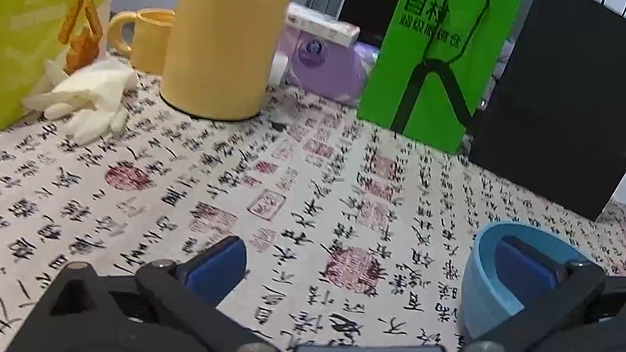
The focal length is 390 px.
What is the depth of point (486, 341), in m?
0.063
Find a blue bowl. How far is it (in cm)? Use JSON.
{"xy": [488, 303], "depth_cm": 23.5}
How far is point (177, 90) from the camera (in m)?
0.439
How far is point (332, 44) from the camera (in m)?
0.633
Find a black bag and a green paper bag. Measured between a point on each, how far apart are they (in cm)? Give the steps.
Black bag: at (578, 96), depth ≈ 56.4 cm
Green paper bag: at (450, 25), depth ≈ 57.8 cm
Difference in the image plane ≈ 23.5 cm
Depth difference = 57.8 − 56.4 = 1.4 cm
Straight-line distance = √(difference in the image plane² + depth difference²) = √(23.5² + 1.4²) = 23.5 cm
